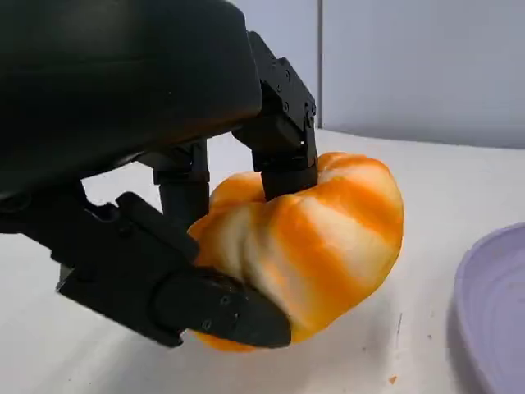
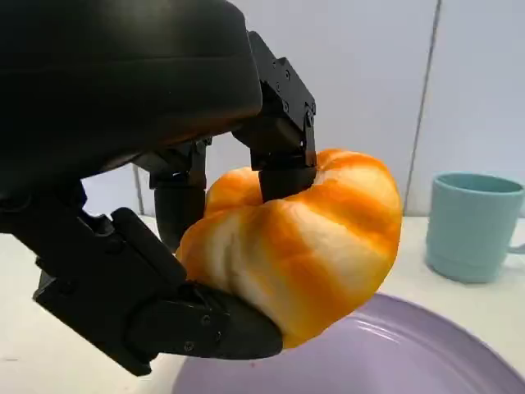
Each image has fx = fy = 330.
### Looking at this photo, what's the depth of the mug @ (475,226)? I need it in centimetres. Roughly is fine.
30

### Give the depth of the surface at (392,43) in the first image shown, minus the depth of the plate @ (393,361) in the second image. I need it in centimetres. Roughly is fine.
16

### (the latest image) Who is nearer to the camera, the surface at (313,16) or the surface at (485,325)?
surface at (485,325)

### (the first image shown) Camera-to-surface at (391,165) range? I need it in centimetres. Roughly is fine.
35

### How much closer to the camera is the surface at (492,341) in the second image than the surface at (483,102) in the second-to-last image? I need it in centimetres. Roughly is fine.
13

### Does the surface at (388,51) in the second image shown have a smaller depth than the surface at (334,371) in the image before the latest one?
no

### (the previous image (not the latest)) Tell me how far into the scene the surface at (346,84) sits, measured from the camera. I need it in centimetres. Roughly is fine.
44

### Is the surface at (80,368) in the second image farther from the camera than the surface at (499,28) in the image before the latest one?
no

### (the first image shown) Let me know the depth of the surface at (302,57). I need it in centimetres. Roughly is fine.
45

